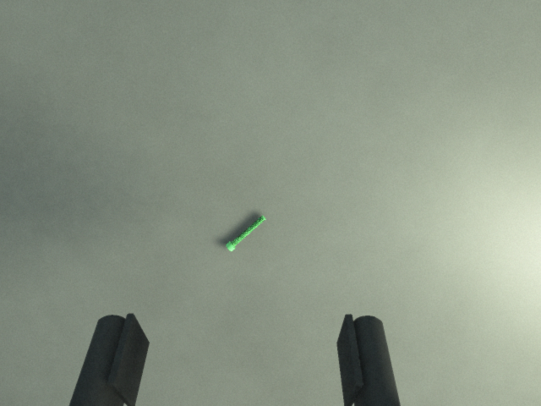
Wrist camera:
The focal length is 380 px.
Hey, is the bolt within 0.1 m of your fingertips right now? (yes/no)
Yes.
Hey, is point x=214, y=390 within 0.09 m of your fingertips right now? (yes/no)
No.
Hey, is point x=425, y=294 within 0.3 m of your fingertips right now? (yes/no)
Yes.
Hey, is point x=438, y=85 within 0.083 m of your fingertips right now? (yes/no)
No.
